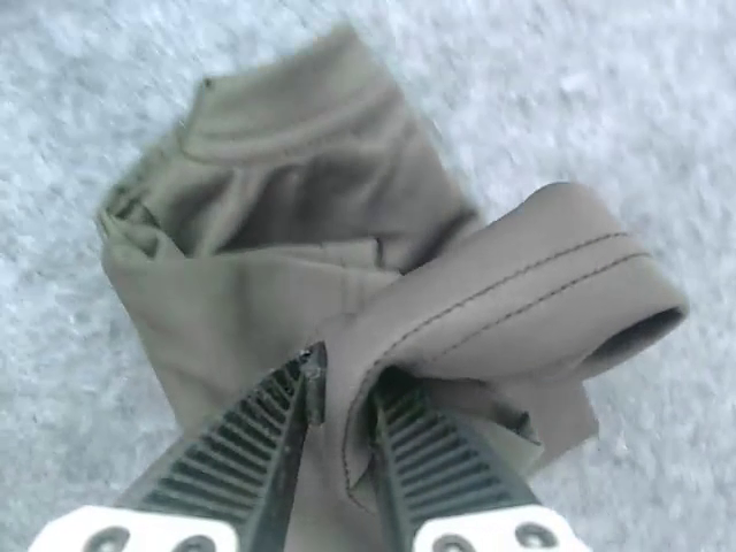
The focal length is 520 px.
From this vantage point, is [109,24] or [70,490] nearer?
[109,24]

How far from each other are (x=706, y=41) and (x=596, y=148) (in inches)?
2.17

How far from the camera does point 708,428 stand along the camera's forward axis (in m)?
0.22

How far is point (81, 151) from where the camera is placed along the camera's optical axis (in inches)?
6.86

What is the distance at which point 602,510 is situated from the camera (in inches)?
8.80

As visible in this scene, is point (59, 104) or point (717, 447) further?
point (717, 447)

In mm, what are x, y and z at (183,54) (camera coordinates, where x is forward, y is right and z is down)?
(171, -65, -73)

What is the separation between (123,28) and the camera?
168 millimetres

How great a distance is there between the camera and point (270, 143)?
0.15 metres

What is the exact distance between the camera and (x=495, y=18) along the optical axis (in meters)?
0.18

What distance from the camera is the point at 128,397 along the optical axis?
0.631ft

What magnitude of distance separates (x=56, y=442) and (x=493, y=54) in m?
0.21

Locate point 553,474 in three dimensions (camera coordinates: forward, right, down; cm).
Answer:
(21.7, 7.3, 8.3)

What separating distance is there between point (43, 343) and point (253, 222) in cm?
9.3

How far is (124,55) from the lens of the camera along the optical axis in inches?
6.68

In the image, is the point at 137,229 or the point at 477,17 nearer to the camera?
the point at 137,229

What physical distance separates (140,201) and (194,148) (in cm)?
2.6

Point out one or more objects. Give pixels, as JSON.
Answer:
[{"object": "brown shirt", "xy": [344, 265]}]
